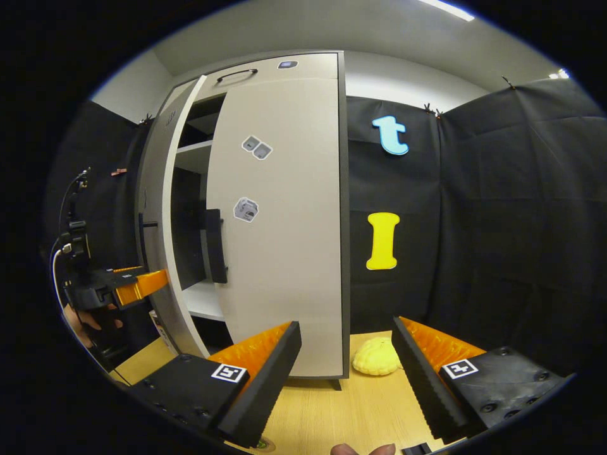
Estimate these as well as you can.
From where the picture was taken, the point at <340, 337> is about 14.2in away.
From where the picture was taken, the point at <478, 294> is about 24.3in away.
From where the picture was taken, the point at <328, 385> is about 17.7in away.
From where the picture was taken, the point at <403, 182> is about 36.6in away.
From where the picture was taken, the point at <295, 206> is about 13.7in away.
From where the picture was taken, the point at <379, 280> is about 37.8in away.
